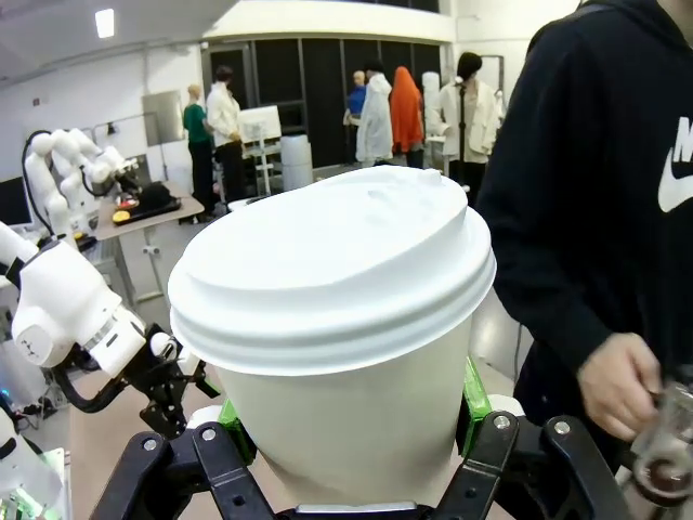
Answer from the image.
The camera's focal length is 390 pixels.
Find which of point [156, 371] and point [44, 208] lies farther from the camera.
Point [44, 208].
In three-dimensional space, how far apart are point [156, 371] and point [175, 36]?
Approximately 6.3 m.
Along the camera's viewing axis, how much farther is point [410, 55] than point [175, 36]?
Approximately 2.2 m.
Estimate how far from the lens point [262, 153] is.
Approximately 5.1 m.
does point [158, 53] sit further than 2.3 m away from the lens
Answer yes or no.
Yes.
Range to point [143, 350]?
Approximately 0.4 m.
